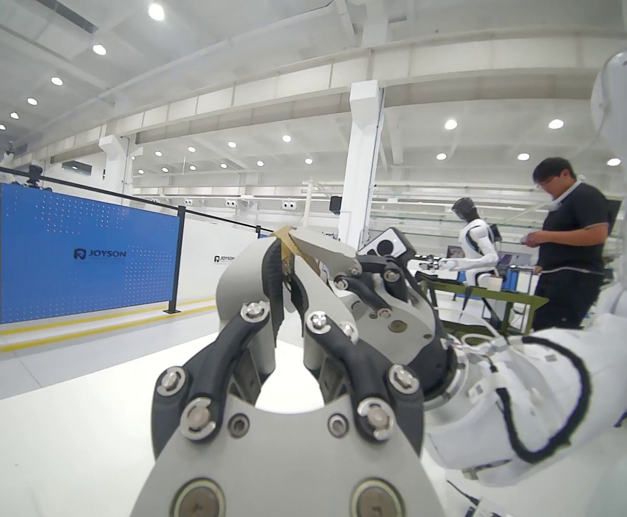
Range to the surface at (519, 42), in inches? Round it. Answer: 109
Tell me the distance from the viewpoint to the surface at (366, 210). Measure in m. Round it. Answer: 3.89
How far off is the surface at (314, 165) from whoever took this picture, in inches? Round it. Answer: 257
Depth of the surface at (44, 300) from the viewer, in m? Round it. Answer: 1.48
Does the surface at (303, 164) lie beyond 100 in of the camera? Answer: yes
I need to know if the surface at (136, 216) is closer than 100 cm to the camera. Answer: no
